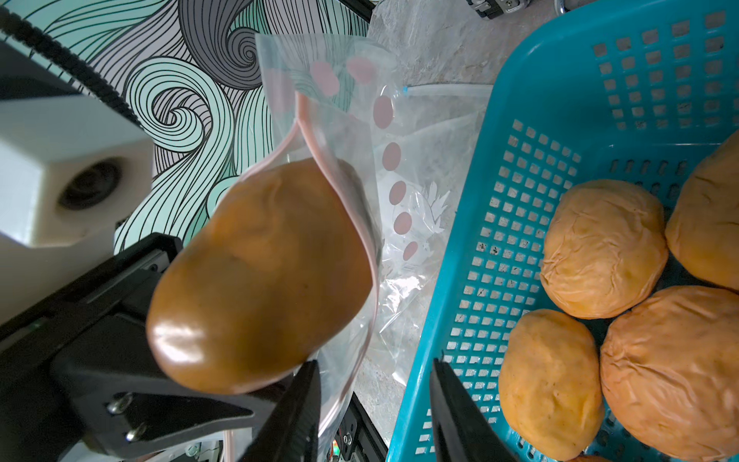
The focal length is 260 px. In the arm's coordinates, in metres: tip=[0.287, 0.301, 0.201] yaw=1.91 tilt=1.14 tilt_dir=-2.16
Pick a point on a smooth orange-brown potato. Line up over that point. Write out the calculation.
Smooth orange-brown potato: at (259, 275)
Going straight down, the gripper lands at: (543, 358)
Error right in the image: about -0.002 m
Error up in the image: about 0.029 m
Image right, in the arm's axes = (cos(yaw), sin(yaw)) = (cos(1.91), sin(1.91)) = (-0.333, 0.943)
Image up, in the arm's axes = (-sin(yaw), cos(yaw)) = (-0.943, -0.333)
Move = error right * image right + error up * image up = -0.002 * (-0.333, 0.943) + 0.029 * (-0.943, -0.333) = (-0.027, -0.012) m
New position = tip + move = (0.287, 0.301) + (-0.027, -0.012) = (0.260, 0.289) m
Distance to move = sqrt((-0.027)^2 + (-0.012)^2) = 0.030 m
Lined up already (within 0.02 m)? 0.030 >= 0.02, so no
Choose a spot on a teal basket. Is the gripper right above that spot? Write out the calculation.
Teal basket: at (532, 99)
Going straight down, the gripper lands at: (543, 358)
Error right in the image: about 0.036 m (measured parallel to the ground, though from here the point appears left of the landing spot)
Error up in the image: about 0.163 m
Image right, in the arm's axes = (cos(yaw), sin(yaw)) = (cos(1.91), sin(1.91)) = (-0.333, 0.943)
Image up, in the arm's axes = (-sin(yaw), cos(yaw)) = (-0.943, -0.333)
Move = error right * image right + error up * image up = 0.036 * (-0.333, 0.943) + 0.163 * (-0.943, -0.333) = (-0.166, -0.020) m
New position = tip + move = (0.287, 0.301) + (-0.166, -0.020) = (0.121, 0.281) m
Distance to move = sqrt((-0.166)^2 + (-0.020)^2) = 0.167 m
Lined up (within 0.02 m)? 0.167 >= 0.02, so no
